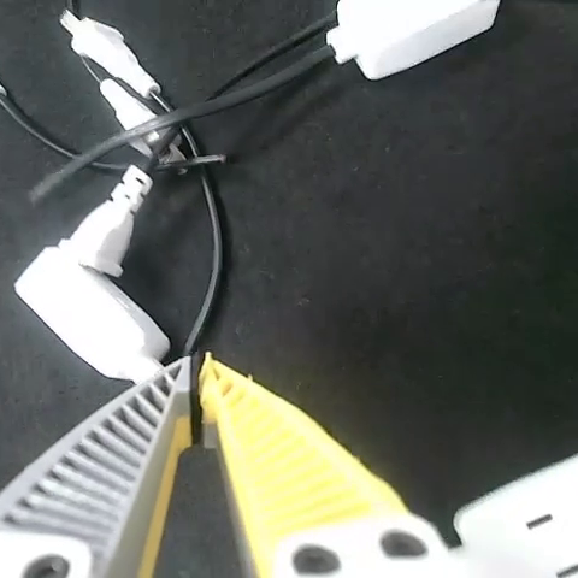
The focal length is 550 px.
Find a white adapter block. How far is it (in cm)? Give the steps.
Location: (389, 36)
Endpoints: (328, 39), (469, 39)
Apparent span = 469 − 328 = 141 px
True span ≈ 4.9 cm
Distance from the camera = focal length × true span ÷ apparent span = 550 × 4.9 ÷ 141 = 19.1 cm
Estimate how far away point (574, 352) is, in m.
0.16
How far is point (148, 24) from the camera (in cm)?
24.2
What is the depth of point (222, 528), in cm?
17.4
